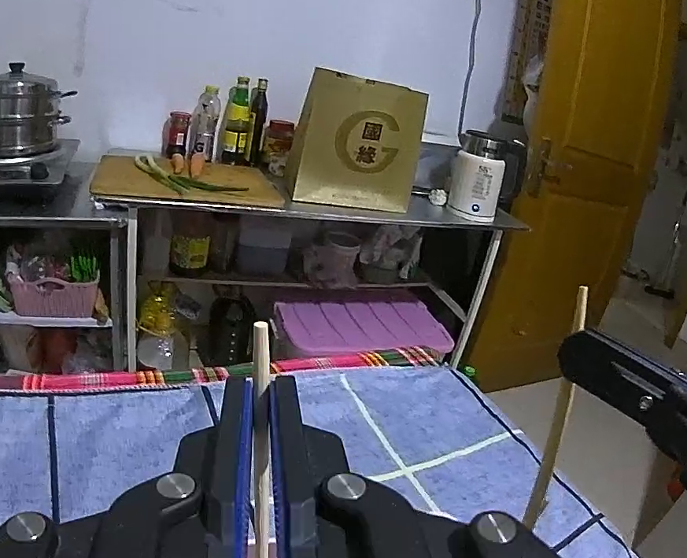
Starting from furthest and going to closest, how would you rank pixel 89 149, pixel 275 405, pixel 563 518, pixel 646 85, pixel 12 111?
pixel 646 85 → pixel 89 149 → pixel 12 111 → pixel 563 518 → pixel 275 405

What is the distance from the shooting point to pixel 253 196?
1099 mm

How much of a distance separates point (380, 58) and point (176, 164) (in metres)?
0.775

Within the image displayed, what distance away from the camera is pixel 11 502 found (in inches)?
11.65

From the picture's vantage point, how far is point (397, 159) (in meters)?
1.146

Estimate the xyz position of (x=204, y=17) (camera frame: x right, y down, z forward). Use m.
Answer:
(-0.382, -0.768, 1.227)

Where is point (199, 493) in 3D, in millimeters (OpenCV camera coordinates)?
(-24, 38, 76)

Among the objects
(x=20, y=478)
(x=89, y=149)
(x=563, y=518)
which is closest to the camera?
(x=20, y=478)

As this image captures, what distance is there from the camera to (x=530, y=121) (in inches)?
58.76

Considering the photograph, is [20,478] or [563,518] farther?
[563,518]

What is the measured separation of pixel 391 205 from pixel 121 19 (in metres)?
0.931

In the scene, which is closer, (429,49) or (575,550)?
(575,550)

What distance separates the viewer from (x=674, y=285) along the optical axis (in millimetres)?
3483

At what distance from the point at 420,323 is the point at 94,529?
1.519m

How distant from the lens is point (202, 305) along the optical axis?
60.66 inches

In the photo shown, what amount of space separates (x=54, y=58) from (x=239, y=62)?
0.559 meters

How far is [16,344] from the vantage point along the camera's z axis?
109.7 cm

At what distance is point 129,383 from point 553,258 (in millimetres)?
1532

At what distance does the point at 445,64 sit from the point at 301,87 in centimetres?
53.7

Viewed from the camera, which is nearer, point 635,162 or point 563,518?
point 563,518

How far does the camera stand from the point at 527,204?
1.445m

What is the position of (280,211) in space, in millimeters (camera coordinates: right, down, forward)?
(-140, -151, 1070)

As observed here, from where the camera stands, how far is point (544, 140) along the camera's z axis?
54.34 inches
